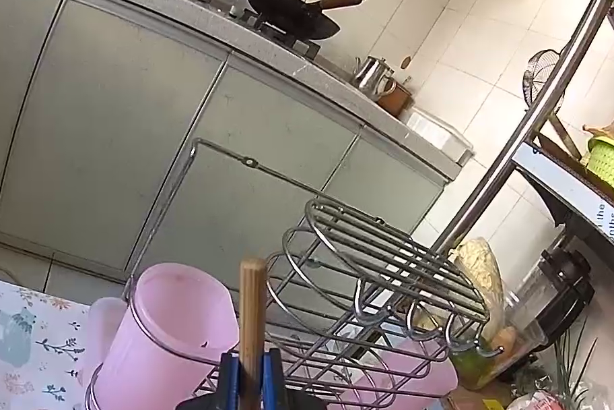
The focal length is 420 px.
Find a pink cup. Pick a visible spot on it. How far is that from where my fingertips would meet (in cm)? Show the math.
Where the fingertips would meet: pixel (248, 366), depth ≈ 13.1 cm
Pink cup: pixel (182, 307), depth ≈ 22.0 cm
Ahead = object depth - fingertip depth = 22.0 - 13.1 = 8.9 cm
Right of the fingertips ≈ -3.5 cm
Down from the fingertips ≈ -0.8 cm
Total distance = sqrt(ahead^2 + right^2 + down^2) = sqrt(8.9^2 + (-3.5)^2 + (-0.8)^2) = 9.6 cm
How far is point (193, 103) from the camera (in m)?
0.889
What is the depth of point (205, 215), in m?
1.074
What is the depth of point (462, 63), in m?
1.210
